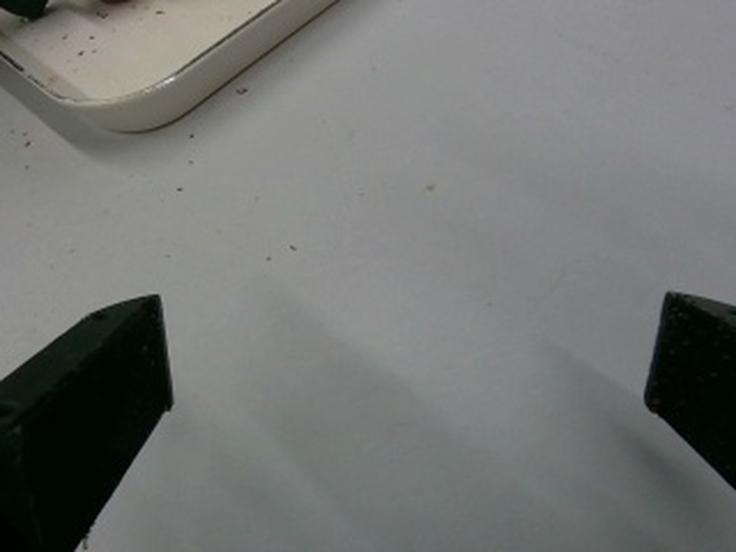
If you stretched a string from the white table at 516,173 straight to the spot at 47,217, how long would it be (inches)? approximately 5.7 inches
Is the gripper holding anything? No, it's open and empty.
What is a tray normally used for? Holding or carrying items.
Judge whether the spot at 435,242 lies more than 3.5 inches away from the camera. yes
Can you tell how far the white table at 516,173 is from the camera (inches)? approximately 5.7 inches
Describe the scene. Two dark gripper fingers reach in from the left and right over a plain, pale surface. The corner of a white tray with a dark rim line shows at the top left, with parts of a dark green and a reddish item cut off at the photo's edge. Small dark reddish-brown crumbs are scattered on and around the tray.
